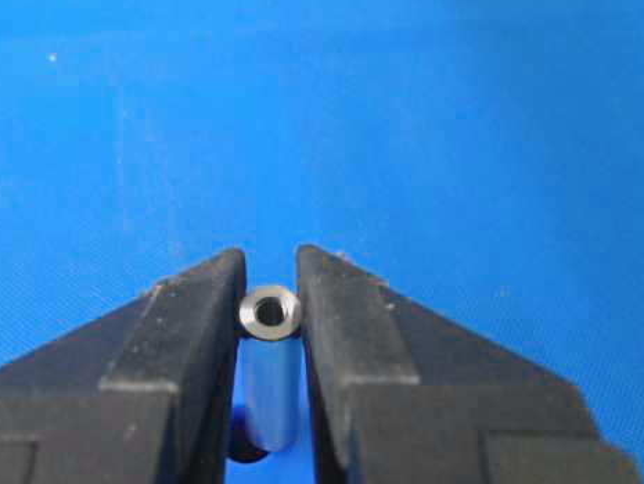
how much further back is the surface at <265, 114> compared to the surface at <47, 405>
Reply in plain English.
About 0.226 m.

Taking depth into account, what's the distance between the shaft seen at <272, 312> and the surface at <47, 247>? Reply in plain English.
Somewhere around 0.133 m.

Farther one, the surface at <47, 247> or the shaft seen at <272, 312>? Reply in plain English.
The surface at <47, 247>.

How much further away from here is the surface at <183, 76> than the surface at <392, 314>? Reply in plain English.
About 0.200 m.

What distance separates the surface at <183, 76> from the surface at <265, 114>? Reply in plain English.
Just about 0.032 m.

